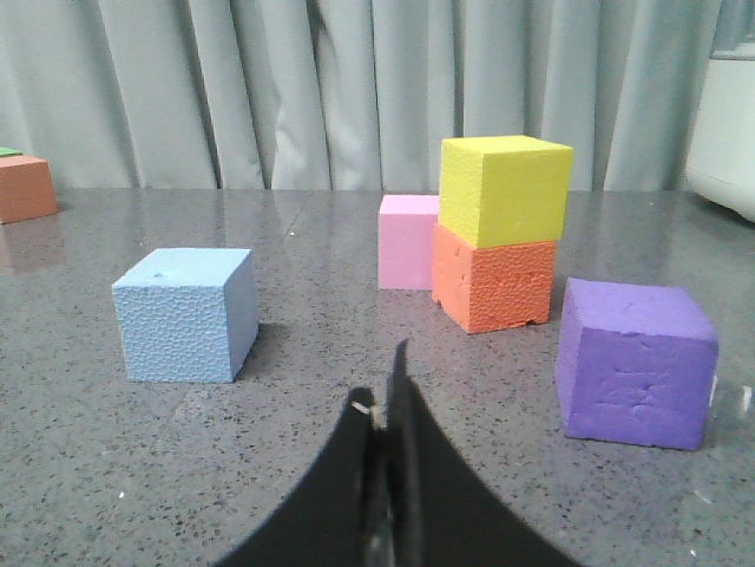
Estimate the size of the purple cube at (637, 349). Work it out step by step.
True size ≈ 7.9 cm
Edge pixels: (627, 442), (645, 286)
Apparent size = √((645 − 627)² + (442 − 286)²) = 157 px
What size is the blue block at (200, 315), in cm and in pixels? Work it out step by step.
True size ≈ 8.4 cm
Edge pixels: (117, 315), (257, 315)
Apparent size = 257 − 117 = 140 px
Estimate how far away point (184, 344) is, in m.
0.321
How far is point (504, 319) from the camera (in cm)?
38.4
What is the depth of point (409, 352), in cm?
35.9
